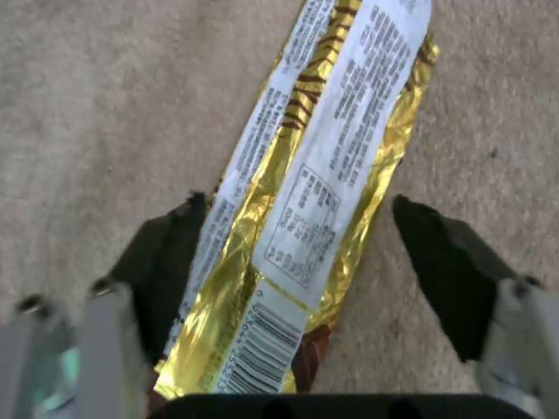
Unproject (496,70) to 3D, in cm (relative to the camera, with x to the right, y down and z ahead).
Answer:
(11.3, -5.5, 14.8)

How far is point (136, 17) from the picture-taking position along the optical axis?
14.2 cm

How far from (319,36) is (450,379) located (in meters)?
0.135

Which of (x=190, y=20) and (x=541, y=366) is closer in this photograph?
(x=541, y=366)

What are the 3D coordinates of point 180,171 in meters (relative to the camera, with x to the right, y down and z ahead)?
(-0.048, -0.014, 0.135)

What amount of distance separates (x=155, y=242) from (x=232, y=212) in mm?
41

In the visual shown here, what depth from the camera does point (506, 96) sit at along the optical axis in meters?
0.147

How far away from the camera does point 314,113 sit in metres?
0.121

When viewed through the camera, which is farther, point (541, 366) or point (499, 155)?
point (499, 155)

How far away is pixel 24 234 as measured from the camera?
129 millimetres

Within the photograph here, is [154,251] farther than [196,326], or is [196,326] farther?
[196,326]

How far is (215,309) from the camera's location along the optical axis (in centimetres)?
11.4

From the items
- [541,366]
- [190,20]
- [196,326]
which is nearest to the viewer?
[541,366]

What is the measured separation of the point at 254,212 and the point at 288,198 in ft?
0.048

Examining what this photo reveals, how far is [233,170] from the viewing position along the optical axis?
0.127 metres

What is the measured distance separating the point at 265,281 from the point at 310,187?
0.114ft

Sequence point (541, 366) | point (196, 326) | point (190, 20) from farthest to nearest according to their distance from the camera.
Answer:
point (190, 20), point (196, 326), point (541, 366)

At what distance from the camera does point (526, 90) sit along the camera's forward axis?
14.8 cm

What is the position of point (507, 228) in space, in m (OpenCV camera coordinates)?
(0.113, 0.007, 0.140)

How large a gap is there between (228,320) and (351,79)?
94 mm

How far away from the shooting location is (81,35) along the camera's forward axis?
0.140 m

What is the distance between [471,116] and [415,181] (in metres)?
0.041

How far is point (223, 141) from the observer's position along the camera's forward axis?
0.450 ft
